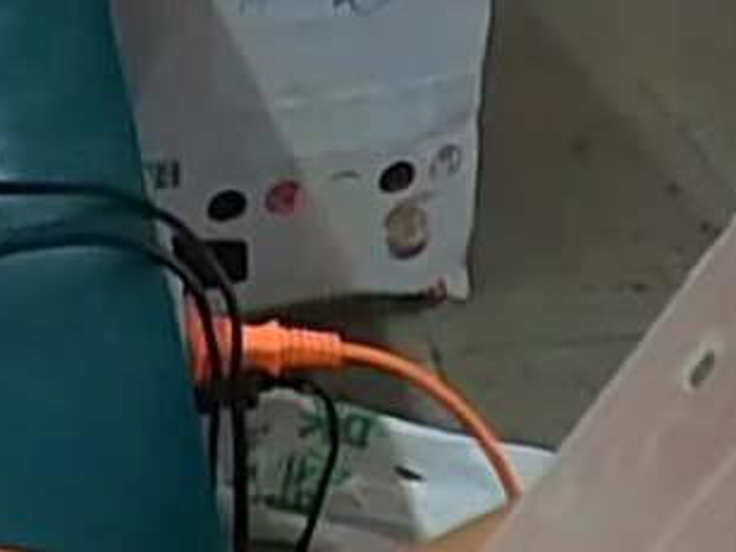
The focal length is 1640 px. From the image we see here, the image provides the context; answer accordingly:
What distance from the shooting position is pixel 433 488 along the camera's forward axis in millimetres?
1038

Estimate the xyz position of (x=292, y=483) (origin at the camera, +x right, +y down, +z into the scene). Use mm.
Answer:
(-52, 141, 1118)

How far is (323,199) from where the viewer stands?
153.6 cm

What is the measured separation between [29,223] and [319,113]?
3.250 feet

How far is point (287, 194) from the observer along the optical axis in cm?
151.7

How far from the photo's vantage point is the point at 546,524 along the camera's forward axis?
0.157 meters

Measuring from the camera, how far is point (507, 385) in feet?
5.549

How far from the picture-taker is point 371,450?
1113mm

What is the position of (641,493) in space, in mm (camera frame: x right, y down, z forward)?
(24, 19, 148)

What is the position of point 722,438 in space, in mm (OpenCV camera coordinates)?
(29, 14, 142)

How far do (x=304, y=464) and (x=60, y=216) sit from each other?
2.049 ft

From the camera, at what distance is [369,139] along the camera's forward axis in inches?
60.62

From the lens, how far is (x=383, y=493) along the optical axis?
3.449ft

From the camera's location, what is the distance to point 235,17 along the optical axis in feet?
4.587
